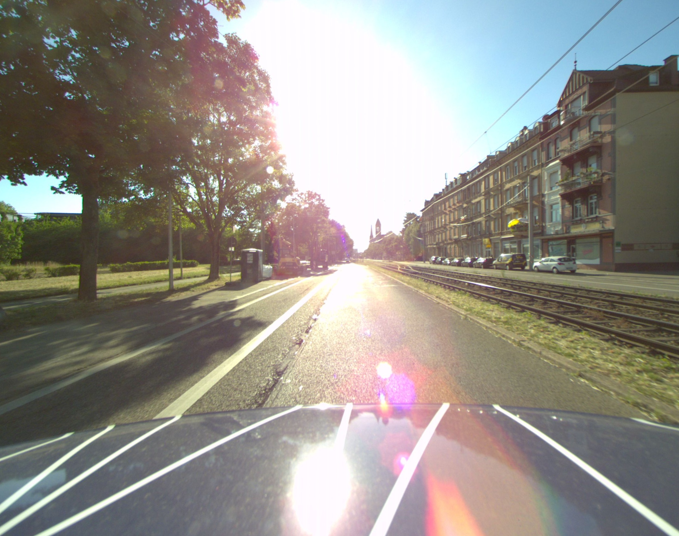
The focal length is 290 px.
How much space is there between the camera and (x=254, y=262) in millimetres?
19792

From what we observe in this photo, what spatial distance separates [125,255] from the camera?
233 feet

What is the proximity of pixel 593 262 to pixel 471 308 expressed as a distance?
2555 centimetres

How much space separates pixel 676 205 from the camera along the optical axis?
2256 cm

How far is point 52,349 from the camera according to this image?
5973mm

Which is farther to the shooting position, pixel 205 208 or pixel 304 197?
pixel 304 197

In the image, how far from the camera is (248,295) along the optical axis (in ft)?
46.0

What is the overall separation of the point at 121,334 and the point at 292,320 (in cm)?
401

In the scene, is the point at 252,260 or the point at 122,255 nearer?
the point at 252,260

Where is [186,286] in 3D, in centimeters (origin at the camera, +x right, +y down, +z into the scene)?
(-833, 102, 1602)

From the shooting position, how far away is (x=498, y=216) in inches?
1647

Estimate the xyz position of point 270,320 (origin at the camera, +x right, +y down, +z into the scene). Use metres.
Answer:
(-1.93, 1.48, 8.18)

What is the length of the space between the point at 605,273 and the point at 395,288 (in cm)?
2142

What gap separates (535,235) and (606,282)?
57.0 ft

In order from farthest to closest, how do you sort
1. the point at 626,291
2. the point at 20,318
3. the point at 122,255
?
the point at 122,255 > the point at 626,291 > the point at 20,318

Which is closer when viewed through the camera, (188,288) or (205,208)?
(188,288)

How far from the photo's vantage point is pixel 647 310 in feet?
26.4

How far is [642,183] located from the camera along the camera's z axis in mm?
22574

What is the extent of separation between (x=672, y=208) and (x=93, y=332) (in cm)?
3762

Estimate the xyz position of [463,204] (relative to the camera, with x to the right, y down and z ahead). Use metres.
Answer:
(24.60, -12.56, 55.06)

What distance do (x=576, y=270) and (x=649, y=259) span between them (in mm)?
5738

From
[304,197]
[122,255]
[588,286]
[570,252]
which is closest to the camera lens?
[588,286]

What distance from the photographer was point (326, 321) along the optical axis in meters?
7.69
